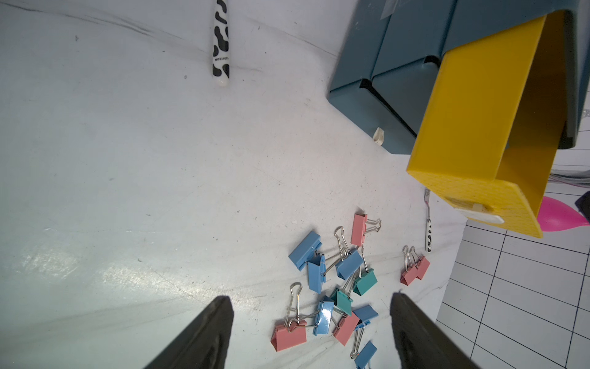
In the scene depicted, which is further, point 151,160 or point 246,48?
point 246,48

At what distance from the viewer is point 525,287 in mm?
606

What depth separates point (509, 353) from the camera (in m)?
0.577

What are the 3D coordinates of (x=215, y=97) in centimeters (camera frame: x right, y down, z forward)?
(-9.4, -8.6, 21.8)

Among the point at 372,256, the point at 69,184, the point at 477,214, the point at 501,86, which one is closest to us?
the point at 501,86

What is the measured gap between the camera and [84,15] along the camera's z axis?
6.22 inches

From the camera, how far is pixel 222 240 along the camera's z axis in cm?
24.1

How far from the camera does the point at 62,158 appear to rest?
0.161 metres

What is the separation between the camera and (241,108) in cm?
23.4

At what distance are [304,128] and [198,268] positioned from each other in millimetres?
208

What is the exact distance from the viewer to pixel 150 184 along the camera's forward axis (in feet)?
0.640

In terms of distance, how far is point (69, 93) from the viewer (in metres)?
0.159

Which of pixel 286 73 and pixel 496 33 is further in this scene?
pixel 286 73

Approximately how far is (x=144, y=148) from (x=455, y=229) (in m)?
0.794

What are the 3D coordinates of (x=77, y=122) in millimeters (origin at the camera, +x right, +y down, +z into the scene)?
(-180, -47, 163)

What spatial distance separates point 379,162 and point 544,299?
646 mm

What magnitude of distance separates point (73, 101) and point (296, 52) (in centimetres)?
22.1
